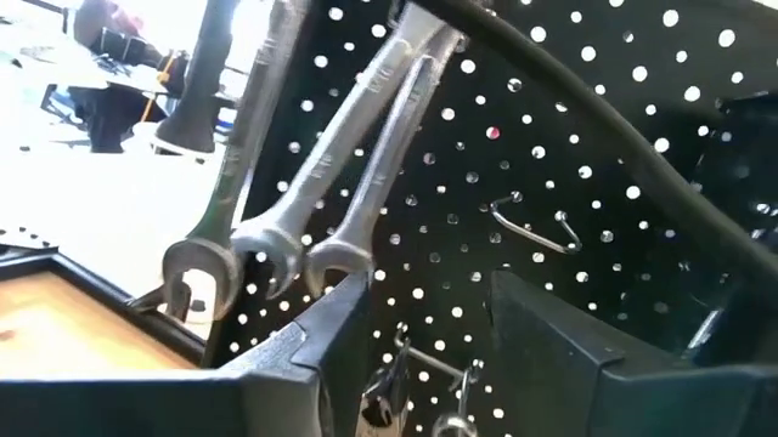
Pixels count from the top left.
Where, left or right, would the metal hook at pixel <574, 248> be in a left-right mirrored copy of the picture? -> left
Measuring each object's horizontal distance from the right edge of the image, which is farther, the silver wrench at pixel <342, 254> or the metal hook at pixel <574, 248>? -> the silver wrench
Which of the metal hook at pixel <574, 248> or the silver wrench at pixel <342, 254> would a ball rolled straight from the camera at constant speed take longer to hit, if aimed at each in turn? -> the metal hook
